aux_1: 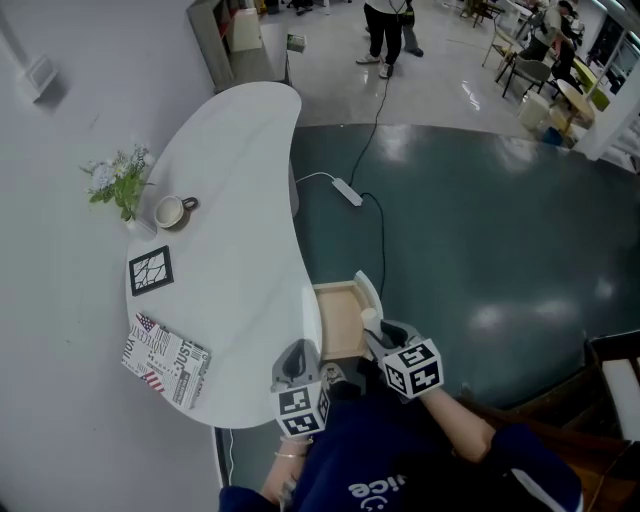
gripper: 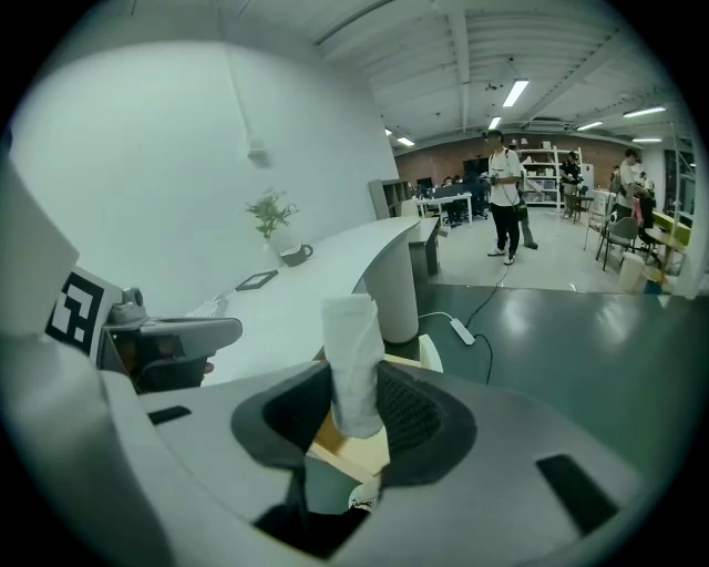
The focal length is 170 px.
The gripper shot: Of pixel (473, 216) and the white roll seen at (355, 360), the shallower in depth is the white roll seen at (355, 360).
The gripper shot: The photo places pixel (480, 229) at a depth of 290.3 centimetres.
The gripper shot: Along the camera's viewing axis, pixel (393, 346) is 106.1 centimetres out.
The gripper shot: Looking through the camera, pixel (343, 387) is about 10.0 centimetres away.
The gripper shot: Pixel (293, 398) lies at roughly 6.8 centimetres from the camera.
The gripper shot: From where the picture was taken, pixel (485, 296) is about 115.1 centimetres away.
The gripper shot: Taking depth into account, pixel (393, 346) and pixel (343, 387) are 106.4 centimetres apart.
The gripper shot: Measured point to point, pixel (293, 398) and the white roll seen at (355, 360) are 4.5 centimetres apart.
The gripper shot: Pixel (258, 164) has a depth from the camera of 64.6 centimetres.
